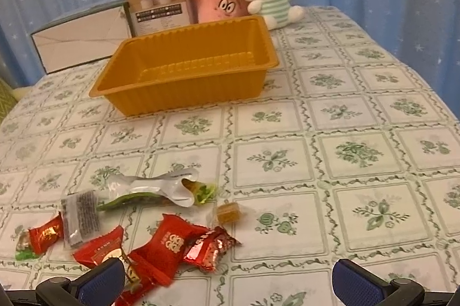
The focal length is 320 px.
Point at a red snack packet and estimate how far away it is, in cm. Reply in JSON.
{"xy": [211, 244], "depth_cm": 27.2}
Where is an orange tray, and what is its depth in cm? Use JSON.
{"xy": [218, 60], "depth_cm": 56.2}
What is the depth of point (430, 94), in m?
0.408
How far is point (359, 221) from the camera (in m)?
0.281
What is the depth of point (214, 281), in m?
0.264
